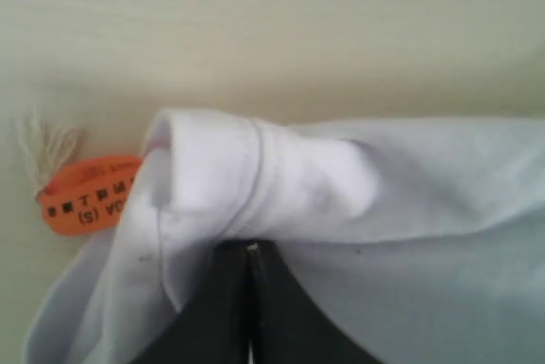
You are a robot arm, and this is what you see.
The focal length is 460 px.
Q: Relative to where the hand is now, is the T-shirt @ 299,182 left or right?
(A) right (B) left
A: (A) right
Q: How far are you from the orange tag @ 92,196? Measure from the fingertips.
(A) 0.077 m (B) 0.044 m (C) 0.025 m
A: (B) 0.044 m
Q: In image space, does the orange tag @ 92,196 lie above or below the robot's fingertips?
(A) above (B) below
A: (A) above
